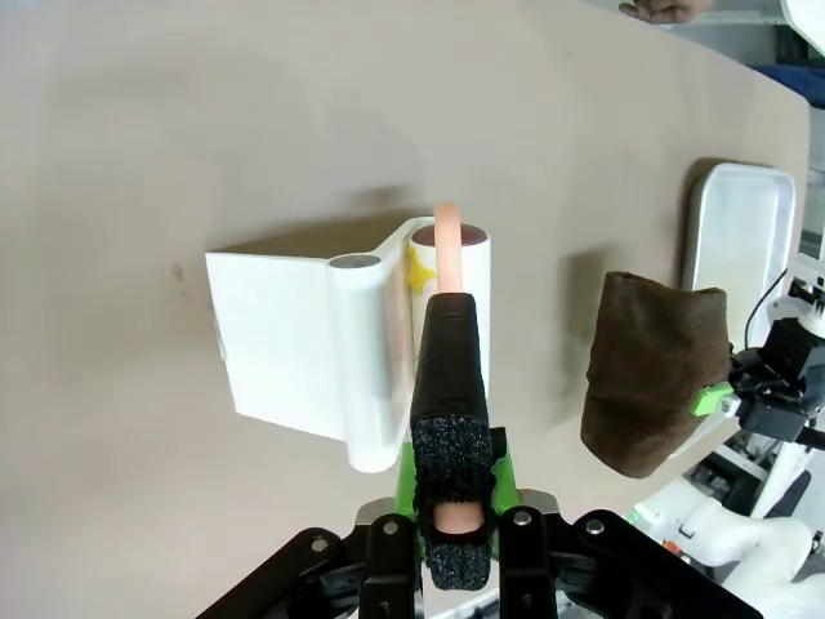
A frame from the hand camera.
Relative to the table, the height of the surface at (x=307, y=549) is 8in.
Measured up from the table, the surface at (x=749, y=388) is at 5in.
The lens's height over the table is 10in.
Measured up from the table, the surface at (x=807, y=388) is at 7in.
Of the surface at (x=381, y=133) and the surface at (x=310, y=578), the surface at (x=310, y=578) is higher.
